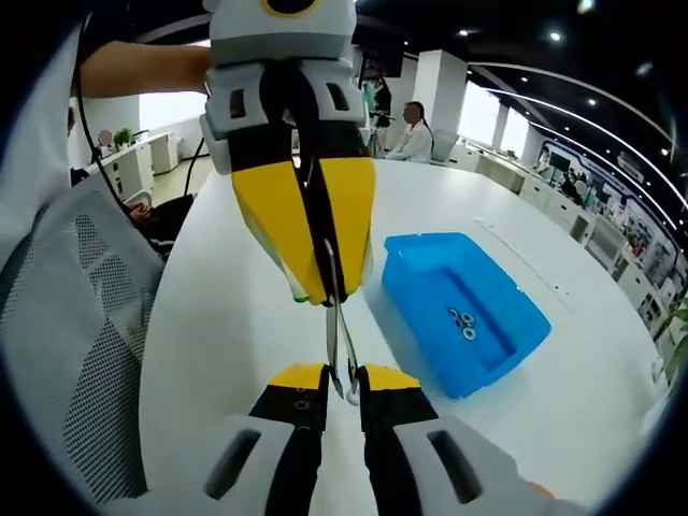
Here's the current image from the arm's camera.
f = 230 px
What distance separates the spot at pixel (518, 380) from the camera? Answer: 6.2 inches
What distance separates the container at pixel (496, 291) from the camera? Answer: 8.5 inches
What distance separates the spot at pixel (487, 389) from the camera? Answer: 6.0 inches
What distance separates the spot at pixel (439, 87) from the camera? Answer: 110.6 inches
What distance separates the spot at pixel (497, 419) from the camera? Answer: 5.0 inches
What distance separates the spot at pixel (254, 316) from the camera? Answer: 7.7 inches
